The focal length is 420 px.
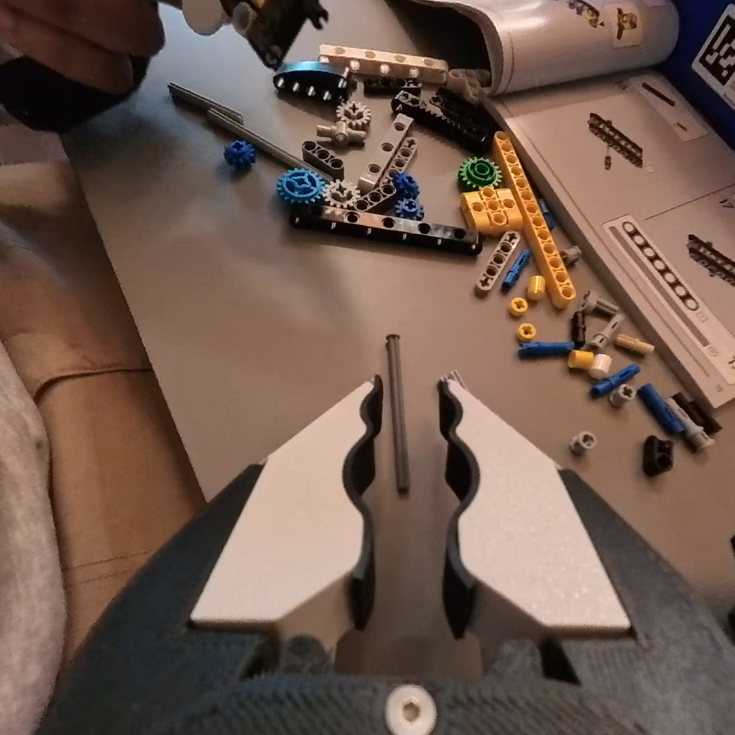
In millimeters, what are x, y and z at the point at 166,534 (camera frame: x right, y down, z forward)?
(-68, 60, 148)

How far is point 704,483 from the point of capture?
0.500 feet

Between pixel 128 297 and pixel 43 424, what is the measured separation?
0.06 meters

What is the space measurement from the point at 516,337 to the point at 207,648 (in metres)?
0.16

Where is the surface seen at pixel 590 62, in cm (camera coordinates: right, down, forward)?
(12.2, -16.0, 23.9)

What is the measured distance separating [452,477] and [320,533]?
45mm

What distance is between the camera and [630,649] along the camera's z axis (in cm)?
5.2

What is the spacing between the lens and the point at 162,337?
17.9 centimetres

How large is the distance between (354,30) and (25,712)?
34.1 centimetres

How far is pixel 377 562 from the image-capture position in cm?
13.9

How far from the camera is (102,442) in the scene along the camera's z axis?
16.8cm

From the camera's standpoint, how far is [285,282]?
0.19 meters

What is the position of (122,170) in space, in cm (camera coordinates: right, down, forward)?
(-10.8, -8.5, 21.8)

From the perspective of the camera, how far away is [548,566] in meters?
0.07

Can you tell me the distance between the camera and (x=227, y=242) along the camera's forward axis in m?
0.20

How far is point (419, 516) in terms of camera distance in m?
0.15

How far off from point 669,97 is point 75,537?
0.37 m
